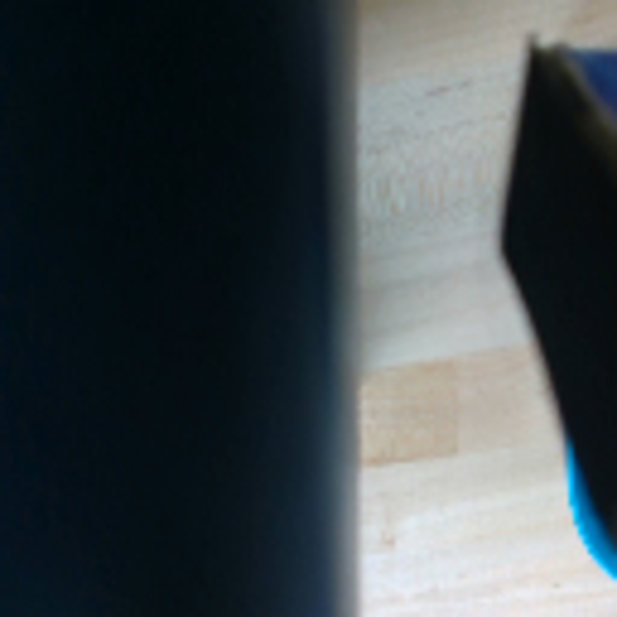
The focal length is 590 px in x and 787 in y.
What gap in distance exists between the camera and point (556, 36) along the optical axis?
0.165 meters

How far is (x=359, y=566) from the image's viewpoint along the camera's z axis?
0.252 metres

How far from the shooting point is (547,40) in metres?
0.166

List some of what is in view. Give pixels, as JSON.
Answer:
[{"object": "blurred dark mass", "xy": [156, 315]}]

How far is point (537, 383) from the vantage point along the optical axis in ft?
0.696

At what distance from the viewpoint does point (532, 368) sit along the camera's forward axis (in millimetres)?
209

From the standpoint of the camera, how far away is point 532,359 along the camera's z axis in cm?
20.7
